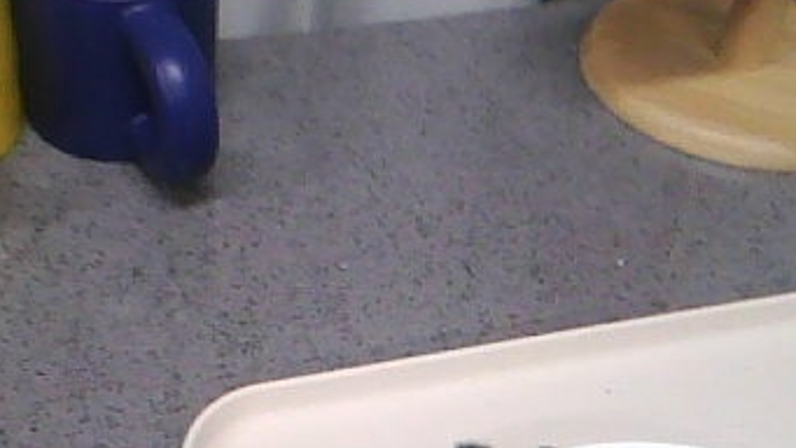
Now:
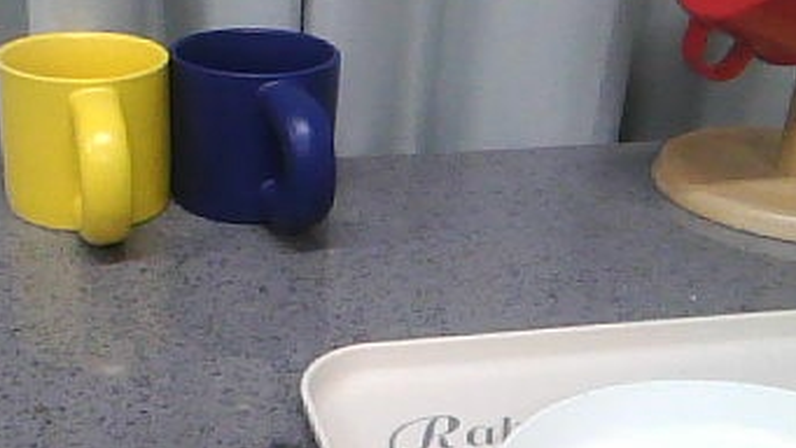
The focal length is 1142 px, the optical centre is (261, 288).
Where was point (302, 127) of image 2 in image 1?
[174, 69]
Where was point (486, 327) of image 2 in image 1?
[392, 323]
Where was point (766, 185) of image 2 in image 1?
[707, 83]
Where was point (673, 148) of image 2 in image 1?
[604, 23]
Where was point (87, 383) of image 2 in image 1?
out of view
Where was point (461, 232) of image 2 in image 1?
[364, 163]
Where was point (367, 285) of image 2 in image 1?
[258, 259]
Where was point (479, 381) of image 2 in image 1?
[384, 417]
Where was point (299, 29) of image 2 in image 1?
out of view
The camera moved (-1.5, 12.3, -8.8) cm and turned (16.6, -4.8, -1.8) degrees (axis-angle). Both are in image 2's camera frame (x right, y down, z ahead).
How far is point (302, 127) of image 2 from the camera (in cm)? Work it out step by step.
In image 1: (174, 69)
Lens distortion: small
Corrected for the turn = (174, 69) rotated by (-16.6, 4.8, 1.8) degrees = (273, 402)
Parallax in y = 402 - 127 = 275 px
Pixels from centre = 402 - 288 = 114 px
Depth = (focal length * move down - pixels from centre * move ahead) / parallax = (1142 * 12.3 - 114 * (-8.8)) / 275 = (14046.6 - (-1003.2)) / 275 = 15049.8 / 275 = 54.7 cm
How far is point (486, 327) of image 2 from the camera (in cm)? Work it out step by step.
In image 1: (392, 323)
Lens distortion: small
Corrected for the turn = (392, 323) rotated by (-16.6, 4.8, 1.8) degrees = (494, 676)
Parallax in y = 676 - 327 = 349 px
Pixels from centre = 676 - 288 = 388 px
Depth = (focal length * move down - pixels from centre * move ahead) / parallax = (1142 * 12.3 - 388 * (-8.8)) / 349 = (14046.6 - (-3414.4)) / 349 = 17461 / 349 = 50.0 cm
